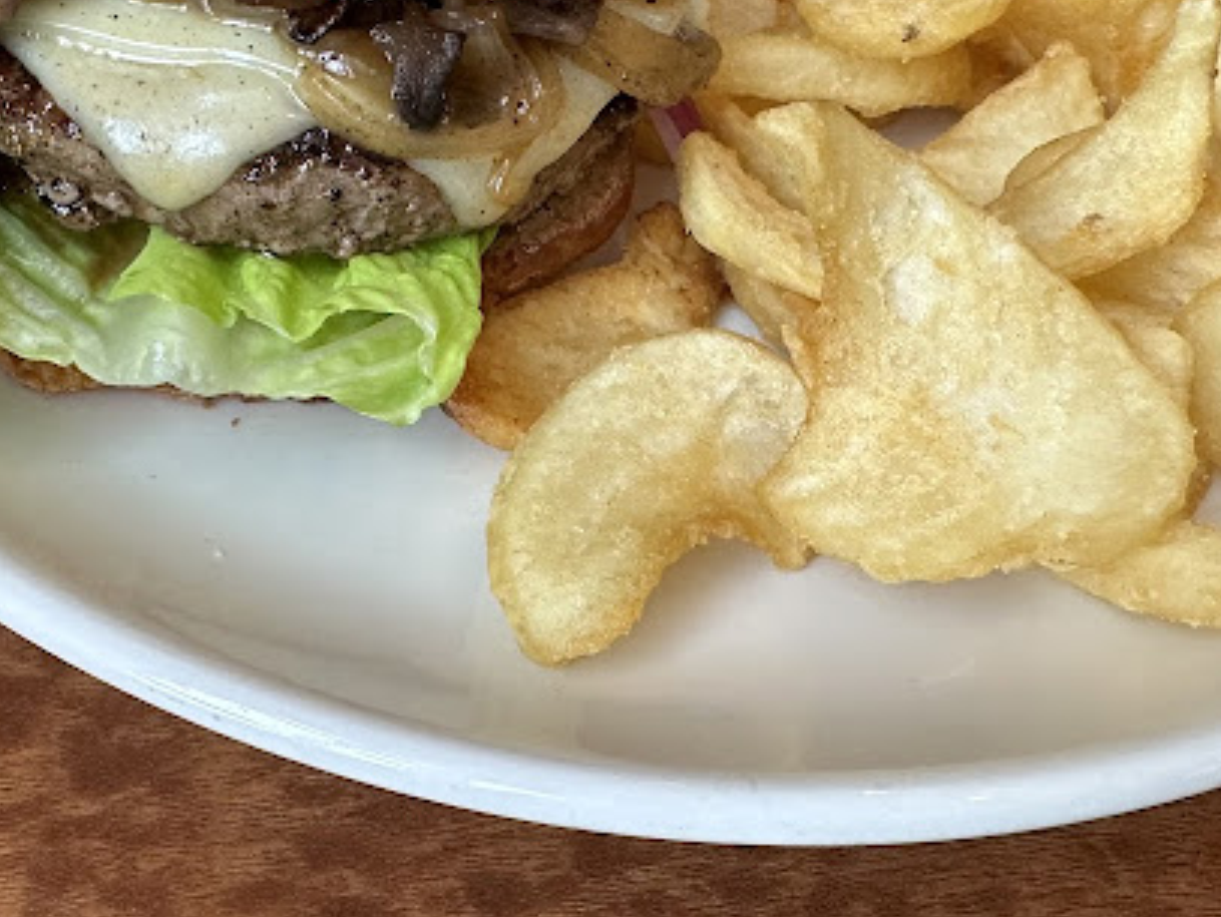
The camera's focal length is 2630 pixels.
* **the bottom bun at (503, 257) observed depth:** 0.385 meters
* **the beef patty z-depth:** 0.360 meters
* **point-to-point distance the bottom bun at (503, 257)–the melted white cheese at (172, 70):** 0.059 meters
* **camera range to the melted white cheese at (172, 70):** 0.359 meters
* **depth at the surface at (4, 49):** 0.370 meters
